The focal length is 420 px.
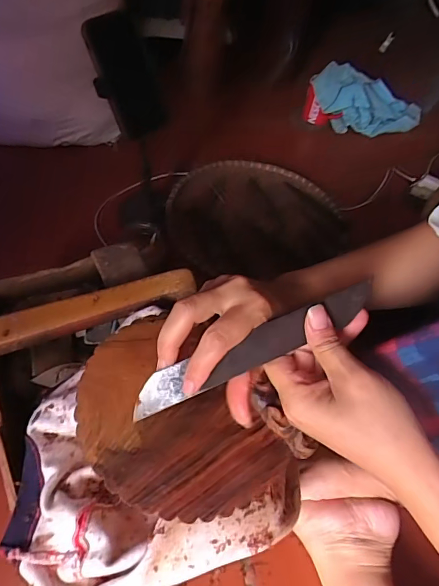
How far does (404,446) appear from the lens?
0.248 m

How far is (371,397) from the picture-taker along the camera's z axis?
0.848 ft

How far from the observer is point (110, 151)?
3.113 feet

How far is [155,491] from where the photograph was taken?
293 millimetres

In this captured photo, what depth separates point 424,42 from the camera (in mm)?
1130

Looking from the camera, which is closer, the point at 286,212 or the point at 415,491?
the point at 415,491

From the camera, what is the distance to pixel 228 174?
0.856 metres

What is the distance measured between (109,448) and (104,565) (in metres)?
0.131

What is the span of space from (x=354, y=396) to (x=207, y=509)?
0.431ft

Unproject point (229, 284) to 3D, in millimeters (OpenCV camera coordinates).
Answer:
(7, -6, 298)

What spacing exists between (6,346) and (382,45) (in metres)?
1.108

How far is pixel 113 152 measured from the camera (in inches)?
37.47

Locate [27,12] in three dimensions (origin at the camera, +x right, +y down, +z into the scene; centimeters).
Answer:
(-35.9, -52.4, 79.0)

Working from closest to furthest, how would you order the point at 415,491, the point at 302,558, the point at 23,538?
the point at 415,491, the point at 23,538, the point at 302,558

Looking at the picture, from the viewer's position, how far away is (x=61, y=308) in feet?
1.598

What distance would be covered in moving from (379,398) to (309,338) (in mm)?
58

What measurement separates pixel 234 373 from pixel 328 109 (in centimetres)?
85.5

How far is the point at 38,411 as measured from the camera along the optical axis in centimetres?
44.6

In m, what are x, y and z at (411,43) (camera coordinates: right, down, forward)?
(0.503, -0.653, 1.110)

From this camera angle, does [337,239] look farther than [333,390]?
Yes

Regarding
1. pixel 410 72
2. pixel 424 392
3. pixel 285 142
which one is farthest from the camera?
pixel 410 72

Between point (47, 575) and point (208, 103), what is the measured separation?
2.711 feet

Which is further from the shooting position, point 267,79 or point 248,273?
point 267,79
